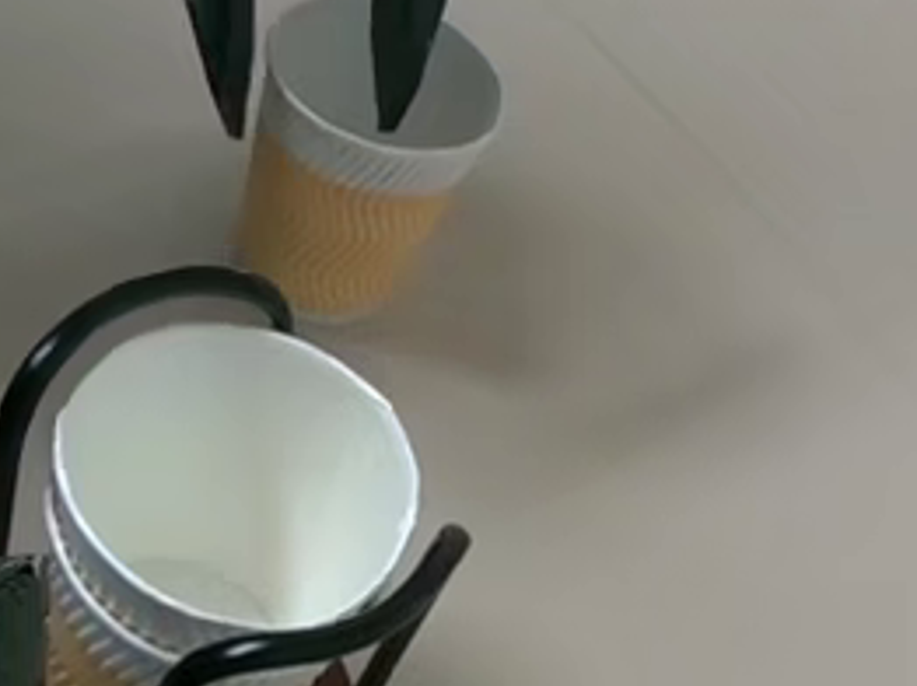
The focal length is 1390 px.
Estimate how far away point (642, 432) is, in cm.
46.1
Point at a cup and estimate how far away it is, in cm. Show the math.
Position in the image: (348, 201)
Edge pixels: (256, 130), (448, 195)
Size in the image = sqrt((448 - 256)^2 + (195 - 130)^2) = 203 px
True size ≈ 5.8 cm
Depth = focal length * true size / size in the image = 1390 * 5.8 / 203 = 39.7 cm
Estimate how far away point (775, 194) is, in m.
0.562
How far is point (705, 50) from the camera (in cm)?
61.0
